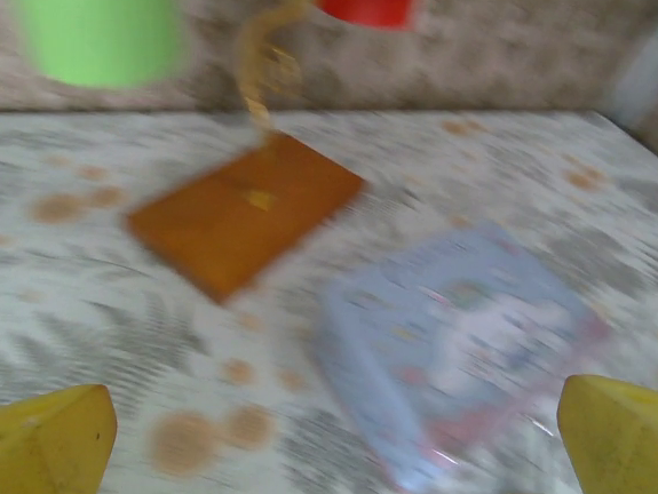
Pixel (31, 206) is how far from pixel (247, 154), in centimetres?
20.1 cm
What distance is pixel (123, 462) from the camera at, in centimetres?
26.1 cm
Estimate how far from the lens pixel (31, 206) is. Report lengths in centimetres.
38.0 cm
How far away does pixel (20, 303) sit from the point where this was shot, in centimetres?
31.6 cm
